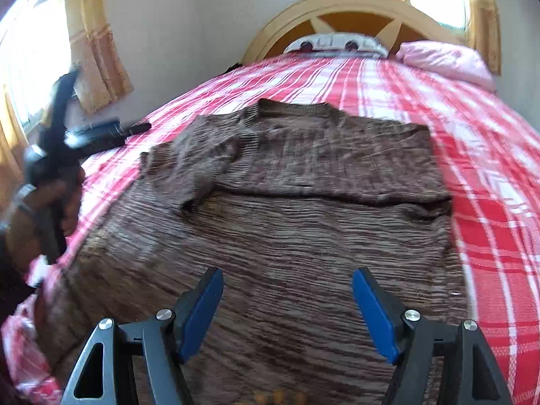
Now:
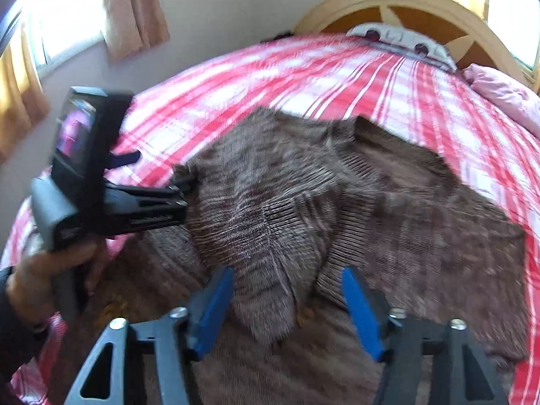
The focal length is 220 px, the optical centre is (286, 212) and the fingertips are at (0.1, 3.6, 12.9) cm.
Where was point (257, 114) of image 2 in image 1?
[195, 121]
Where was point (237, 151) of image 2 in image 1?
[180, 140]
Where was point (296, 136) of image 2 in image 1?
[220, 125]
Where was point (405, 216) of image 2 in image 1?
[286, 138]
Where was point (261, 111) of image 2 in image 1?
[198, 118]
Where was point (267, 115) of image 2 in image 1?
[201, 118]
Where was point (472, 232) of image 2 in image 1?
[355, 137]
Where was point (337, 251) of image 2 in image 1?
[233, 165]
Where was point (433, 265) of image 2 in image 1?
[310, 159]
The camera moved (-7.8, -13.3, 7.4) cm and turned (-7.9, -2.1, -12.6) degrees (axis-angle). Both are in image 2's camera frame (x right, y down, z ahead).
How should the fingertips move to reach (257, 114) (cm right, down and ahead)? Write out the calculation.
In image 1: (195, 121)
Lens distortion: too large to triangulate
Depth ≈ 29.0 cm
Right of the camera ≈ -4.2 cm
Down from the camera ≈ -14.0 cm
Offset = (right, down, depth) - fingertips = (-4.2, -14.0, 29.0) - (0.1, 3.6, 12.9) = (-4.3, -17.6, 16.1) cm
Between the fingers? no
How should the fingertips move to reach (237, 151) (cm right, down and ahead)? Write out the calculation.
In image 1: (180, 140)
Lens distortion: too large to triangulate
Depth ≈ 24.0 cm
Right of the camera ≈ -5.7 cm
Down from the camera ≈ -7.0 cm
Offset = (right, down, depth) - fingertips = (-5.7, -7.0, 24.0) - (0.1, 3.6, 12.9) = (-5.8, -10.6, 11.1) cm
Between the fingers? no
